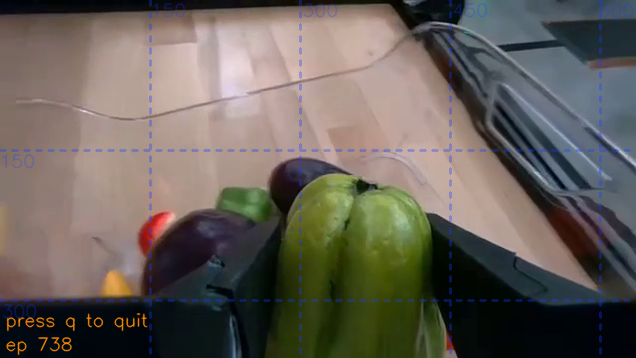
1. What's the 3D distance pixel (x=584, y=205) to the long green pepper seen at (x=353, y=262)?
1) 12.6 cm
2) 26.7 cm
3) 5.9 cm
2
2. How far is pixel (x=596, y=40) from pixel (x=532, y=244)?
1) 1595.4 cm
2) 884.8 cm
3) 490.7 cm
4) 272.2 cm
4
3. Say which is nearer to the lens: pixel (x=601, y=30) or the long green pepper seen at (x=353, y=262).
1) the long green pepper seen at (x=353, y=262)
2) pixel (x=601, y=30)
1
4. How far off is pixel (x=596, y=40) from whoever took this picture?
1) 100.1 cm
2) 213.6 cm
2
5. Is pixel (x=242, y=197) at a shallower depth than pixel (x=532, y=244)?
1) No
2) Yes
2
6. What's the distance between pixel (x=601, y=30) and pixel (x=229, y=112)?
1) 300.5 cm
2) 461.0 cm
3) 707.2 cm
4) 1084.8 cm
1
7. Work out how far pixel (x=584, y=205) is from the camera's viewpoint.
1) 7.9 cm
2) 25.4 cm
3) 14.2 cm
2
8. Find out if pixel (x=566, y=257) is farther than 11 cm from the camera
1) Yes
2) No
1
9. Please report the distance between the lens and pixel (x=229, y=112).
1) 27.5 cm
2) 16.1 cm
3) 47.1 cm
1
